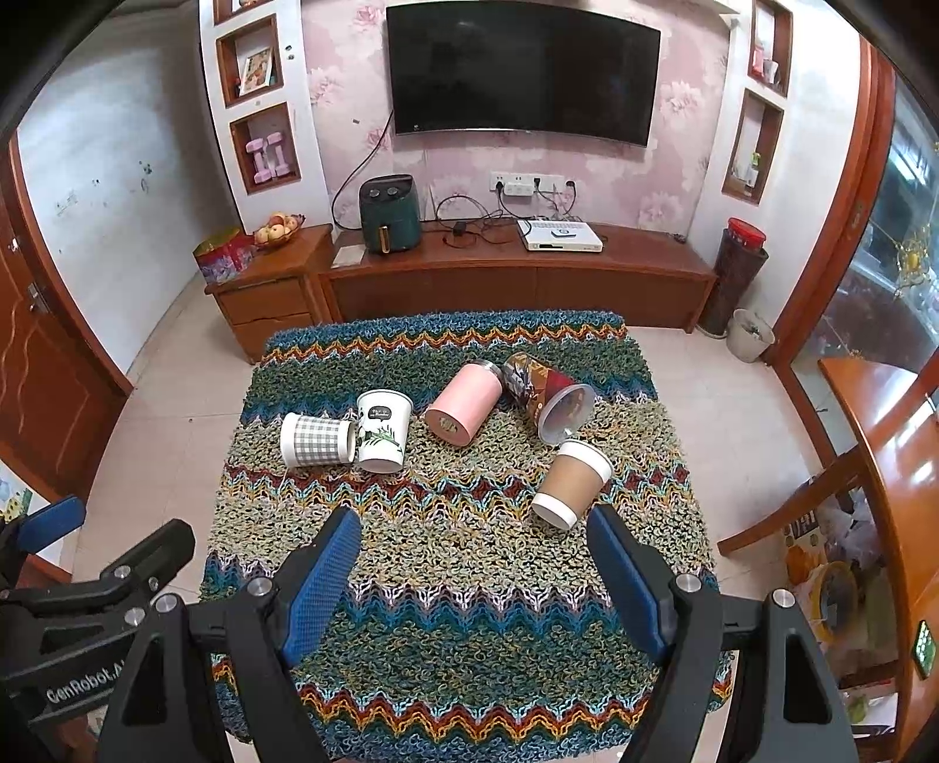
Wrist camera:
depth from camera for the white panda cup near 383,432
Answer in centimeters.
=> 41.1
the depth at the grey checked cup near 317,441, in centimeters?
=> 40.6
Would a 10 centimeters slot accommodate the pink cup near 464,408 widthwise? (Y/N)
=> Y.
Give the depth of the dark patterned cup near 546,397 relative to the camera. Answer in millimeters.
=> 422
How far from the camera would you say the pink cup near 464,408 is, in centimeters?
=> 43.0
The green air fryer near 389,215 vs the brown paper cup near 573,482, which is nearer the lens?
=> brown paper cup
